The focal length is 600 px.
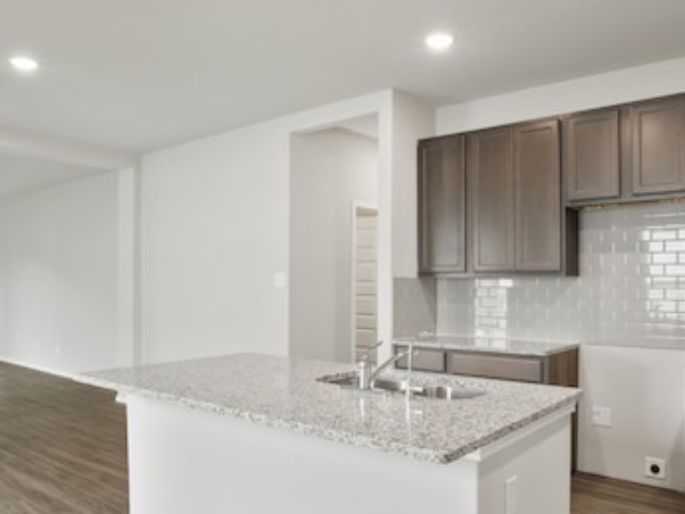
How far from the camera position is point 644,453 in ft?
12.8

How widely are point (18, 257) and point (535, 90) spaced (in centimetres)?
840

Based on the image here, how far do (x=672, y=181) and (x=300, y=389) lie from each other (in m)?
2.63

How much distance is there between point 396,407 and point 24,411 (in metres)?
5.41

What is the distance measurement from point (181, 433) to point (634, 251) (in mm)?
3112

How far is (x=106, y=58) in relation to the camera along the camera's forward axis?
3920mm

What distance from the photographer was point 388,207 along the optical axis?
4.48 m

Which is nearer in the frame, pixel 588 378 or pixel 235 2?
pixel 235 2

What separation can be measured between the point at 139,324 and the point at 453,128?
4151 millimetres

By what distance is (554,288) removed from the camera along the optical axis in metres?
4.33

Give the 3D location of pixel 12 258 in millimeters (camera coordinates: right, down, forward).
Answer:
(-5349, 41, 9683)

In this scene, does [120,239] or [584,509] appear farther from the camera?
[120,239]

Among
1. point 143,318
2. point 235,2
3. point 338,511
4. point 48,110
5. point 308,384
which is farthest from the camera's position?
point 143,318

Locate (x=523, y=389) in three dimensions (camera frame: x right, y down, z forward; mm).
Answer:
(734, 542, 2407)

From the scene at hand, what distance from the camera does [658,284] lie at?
3911mm

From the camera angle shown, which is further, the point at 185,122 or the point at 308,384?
the point at 185,122

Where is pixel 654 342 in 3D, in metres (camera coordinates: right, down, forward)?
(2.06, 0.57, 3.92)

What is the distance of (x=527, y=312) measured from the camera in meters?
4.46

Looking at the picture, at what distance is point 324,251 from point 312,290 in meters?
0.40

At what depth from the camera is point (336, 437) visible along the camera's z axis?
1.81 m

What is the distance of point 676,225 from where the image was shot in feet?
12.6

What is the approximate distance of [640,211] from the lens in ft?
13.1

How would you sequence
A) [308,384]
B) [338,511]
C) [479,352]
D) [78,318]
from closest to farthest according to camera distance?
[338,511] < [308,384] < [479,352] < [78,318]
